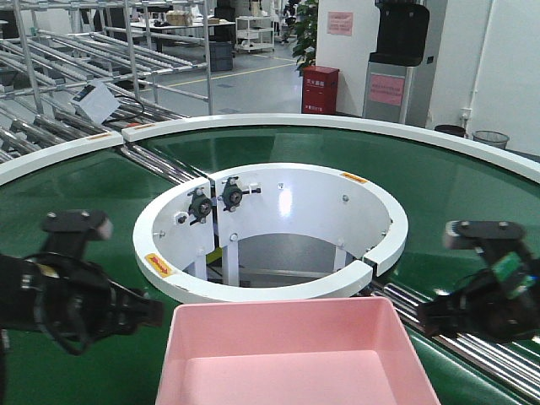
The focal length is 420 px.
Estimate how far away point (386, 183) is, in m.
1.240
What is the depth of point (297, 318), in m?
0.631
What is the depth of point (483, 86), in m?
3.293
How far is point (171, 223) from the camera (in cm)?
105.3
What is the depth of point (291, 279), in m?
1.810
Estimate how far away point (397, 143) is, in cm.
156.8
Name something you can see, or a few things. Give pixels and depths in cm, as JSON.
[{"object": "grey black standing machine", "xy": [391, 97], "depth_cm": 328.1}, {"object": "metal roller rack", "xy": [134, 49], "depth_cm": 241.8}, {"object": "white control box", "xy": [95, 100], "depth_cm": 187.3}, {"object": "white inner conveyor ring", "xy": [178, 230], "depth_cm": 109.2}, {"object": "mesh waste basket", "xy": [502, 139], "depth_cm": 328.3}]
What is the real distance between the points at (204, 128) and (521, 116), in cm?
260.0
